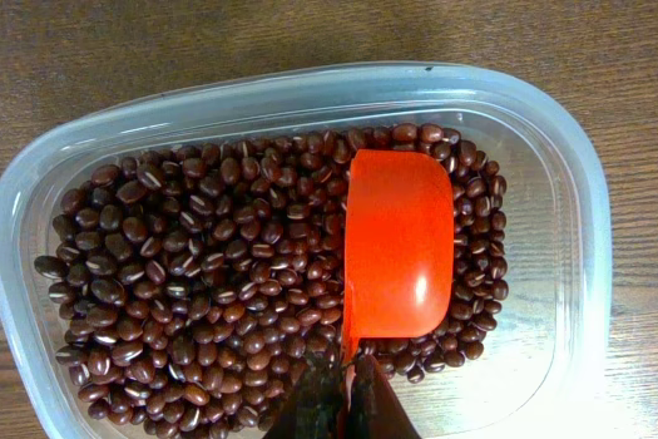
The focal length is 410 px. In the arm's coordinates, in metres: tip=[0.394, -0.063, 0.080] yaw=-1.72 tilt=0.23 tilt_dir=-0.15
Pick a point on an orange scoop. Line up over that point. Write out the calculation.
Orange scoop: at (399, 223)
Going straight down, the gripper lands at: (349, 332)
Offset right in the picture ≈ 0.012 m
Offset up in the picture ≈ 0.032 m
Picture right, in the arm's axes = (cos(yaw), sin(yaw)) = (cos(-1.72), sin(-1.72)) = (-0.149, -0.989)
Picture up, in the arm's axes = (-sin(yaw), cos(yaw)) = (0.989, -0.149)
Move = offset right * picture right + offset up * picture up = 0.012 * (-0.149, -0.989) + 0.032 * (0.989, -0.149) = (0.030, -0.017) m
New position = tip + move = (0.394, -0.063) + (0.030, -0.017) = (0.424, -0.080) m
Length of the move = sqrt(0.030^2 + (-0.017)^2) = 0.034 m
Lined up before the move (within 0.02 m)? 0.034 >= 0.02, so no
